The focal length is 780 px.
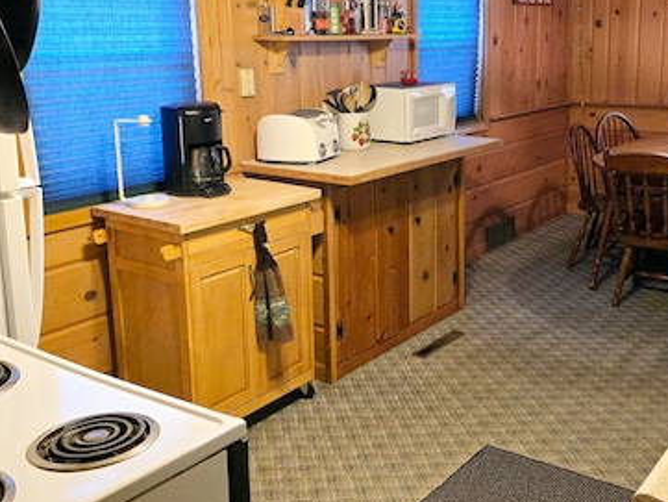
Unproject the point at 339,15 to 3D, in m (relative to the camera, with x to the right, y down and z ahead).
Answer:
(0.03, -1.12, 3.71)

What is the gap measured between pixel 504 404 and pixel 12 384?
84.6 inches

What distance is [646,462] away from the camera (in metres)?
2.75

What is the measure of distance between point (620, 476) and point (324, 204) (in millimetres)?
1546

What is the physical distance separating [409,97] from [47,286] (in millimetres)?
1857

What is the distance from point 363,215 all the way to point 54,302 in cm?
128

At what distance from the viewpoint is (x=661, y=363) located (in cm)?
354

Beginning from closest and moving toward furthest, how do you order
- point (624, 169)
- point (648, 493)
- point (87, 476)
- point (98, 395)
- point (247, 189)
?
point (648, 493)
point (87, 476)
point (98, 395)
point (247, 189)
point (624, 169)

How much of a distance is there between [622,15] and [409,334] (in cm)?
357

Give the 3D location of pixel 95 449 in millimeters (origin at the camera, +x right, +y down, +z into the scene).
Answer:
(-367, 306, 1303)

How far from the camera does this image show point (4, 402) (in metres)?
1.50

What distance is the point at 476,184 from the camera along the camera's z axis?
5.22 metres

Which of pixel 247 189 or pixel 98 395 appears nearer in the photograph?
pixel 98 395

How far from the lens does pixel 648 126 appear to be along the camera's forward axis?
5.97m

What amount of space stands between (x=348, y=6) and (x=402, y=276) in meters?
1.36

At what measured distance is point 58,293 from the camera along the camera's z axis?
299cm

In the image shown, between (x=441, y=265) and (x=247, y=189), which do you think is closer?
(x=247, y=189)

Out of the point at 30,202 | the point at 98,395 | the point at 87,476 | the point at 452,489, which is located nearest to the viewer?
the point at 87,476

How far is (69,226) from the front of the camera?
297 centimetres

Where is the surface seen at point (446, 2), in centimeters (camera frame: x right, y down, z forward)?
(71, -156, 479)

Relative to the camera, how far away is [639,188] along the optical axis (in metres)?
4.40

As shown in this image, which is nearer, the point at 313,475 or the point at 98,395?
the point at 98,395

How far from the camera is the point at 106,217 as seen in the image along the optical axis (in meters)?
2.97
